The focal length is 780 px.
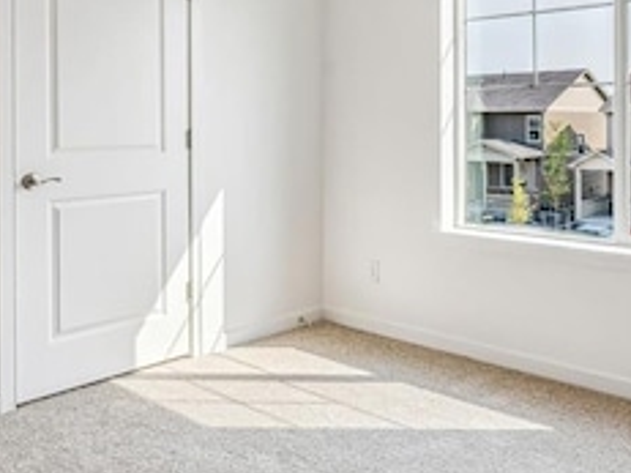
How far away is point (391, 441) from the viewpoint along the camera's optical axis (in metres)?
3.02

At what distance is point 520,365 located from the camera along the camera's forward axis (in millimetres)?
3723

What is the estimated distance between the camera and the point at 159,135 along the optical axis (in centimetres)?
391

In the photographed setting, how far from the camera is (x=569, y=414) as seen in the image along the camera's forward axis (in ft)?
10.4

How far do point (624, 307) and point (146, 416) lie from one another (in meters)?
2.03

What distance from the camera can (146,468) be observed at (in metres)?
2.91

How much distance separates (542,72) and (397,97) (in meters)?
0.83

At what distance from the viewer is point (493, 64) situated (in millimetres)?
3872

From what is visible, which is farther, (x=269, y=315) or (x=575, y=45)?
(x=269, y=315)

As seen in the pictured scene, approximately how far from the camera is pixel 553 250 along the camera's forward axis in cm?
350

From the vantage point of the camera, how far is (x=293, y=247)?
15.0 feet

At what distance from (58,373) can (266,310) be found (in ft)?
3.87

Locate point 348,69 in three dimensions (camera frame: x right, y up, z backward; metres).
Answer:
(0.21, 0.97, -4.42)

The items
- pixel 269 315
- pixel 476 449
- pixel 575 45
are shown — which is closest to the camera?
pixel 476 449

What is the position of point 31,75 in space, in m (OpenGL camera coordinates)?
(-1.17, 0.70, -3.43)

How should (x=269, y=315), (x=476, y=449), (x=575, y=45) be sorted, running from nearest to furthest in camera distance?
(x=476, y=449) → (x=575, y=45) → (x=269, y=315)

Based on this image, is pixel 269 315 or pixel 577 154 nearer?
pixel 577 154

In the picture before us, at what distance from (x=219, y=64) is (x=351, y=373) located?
1.69 metres

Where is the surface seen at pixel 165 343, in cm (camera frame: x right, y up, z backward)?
(-70, -49, -407)

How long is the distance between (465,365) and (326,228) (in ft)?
4.13

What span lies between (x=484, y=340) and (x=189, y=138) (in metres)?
1.79

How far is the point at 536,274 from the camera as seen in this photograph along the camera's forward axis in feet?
11.8

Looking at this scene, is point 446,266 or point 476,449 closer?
point 476,449
